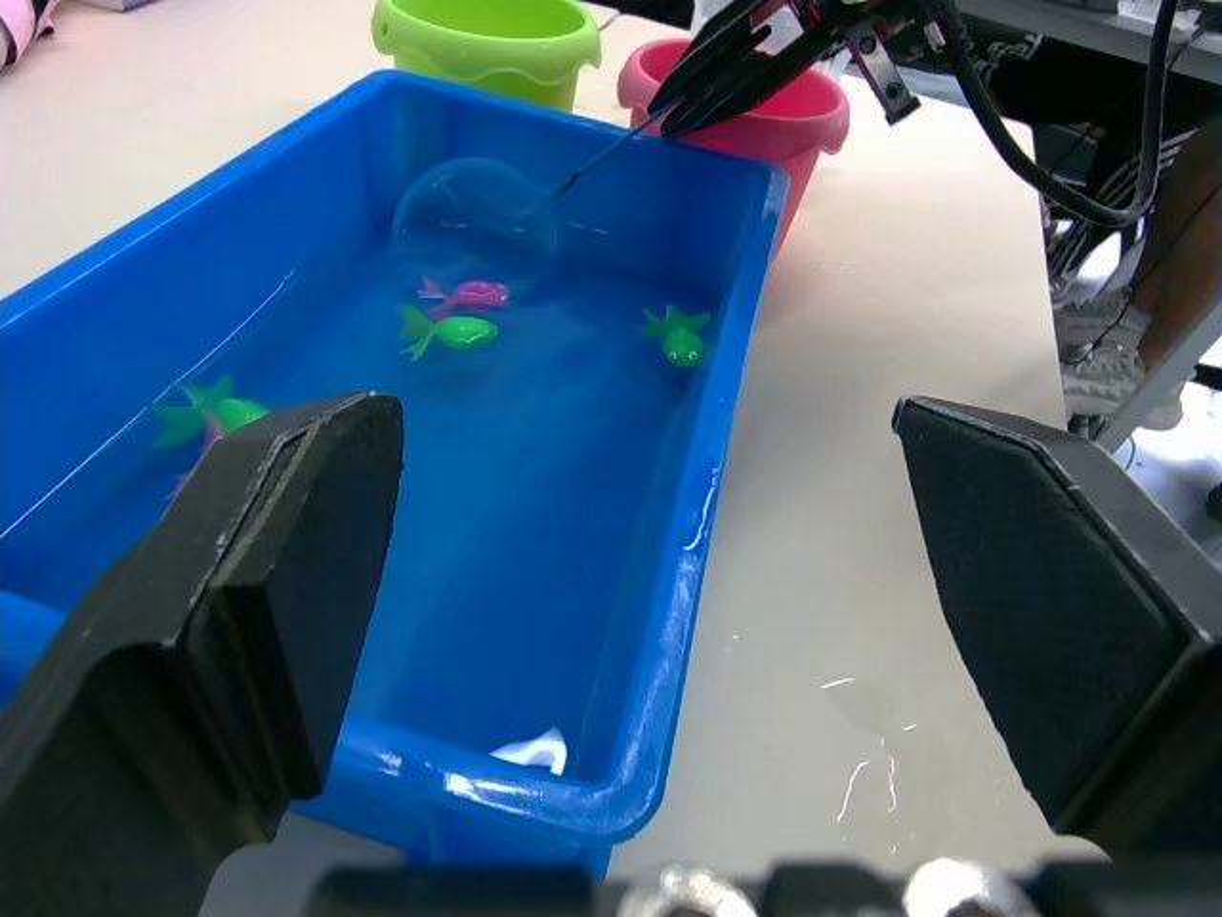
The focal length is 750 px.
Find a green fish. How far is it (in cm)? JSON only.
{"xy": [464, 333], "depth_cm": 31.0}
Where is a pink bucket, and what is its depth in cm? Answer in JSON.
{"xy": [799, 125], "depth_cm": 32.0}
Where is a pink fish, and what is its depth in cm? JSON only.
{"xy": [478, 295], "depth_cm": 33.6}
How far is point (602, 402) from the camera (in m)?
0.298
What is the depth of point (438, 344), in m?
0.313
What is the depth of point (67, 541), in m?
0.221
